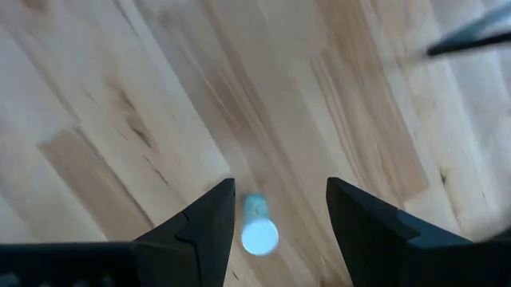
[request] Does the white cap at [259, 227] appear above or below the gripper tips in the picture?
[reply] Below
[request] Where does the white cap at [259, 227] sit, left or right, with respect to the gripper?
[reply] Left
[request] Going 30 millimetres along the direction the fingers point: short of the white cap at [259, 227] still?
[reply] Yes
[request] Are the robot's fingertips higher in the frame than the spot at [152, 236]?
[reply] Yes
